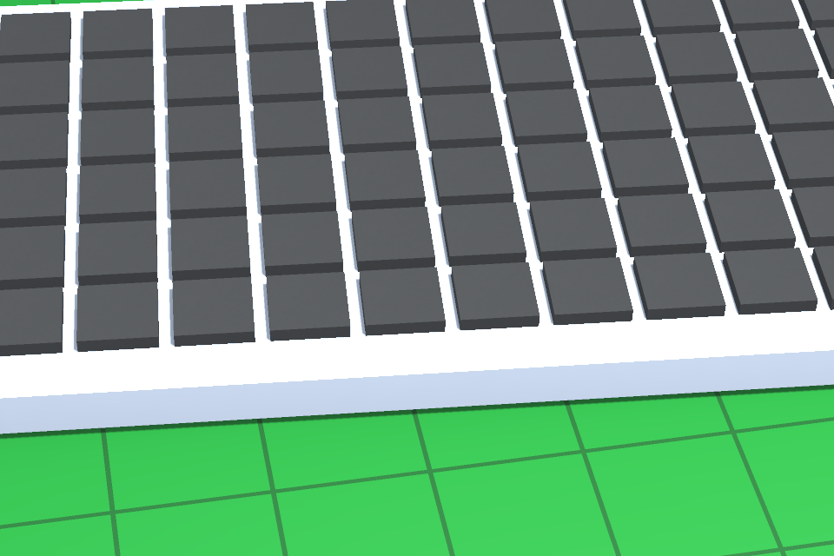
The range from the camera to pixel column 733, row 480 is 416 millimeters.
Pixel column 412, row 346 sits 422 millimeters from the camera.
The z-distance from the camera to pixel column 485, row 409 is 429 millimeters.
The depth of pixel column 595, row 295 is 430 millimeters.
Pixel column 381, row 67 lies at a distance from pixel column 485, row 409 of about 95 millimeters.
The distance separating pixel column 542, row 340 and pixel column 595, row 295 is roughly 15 millimeters.
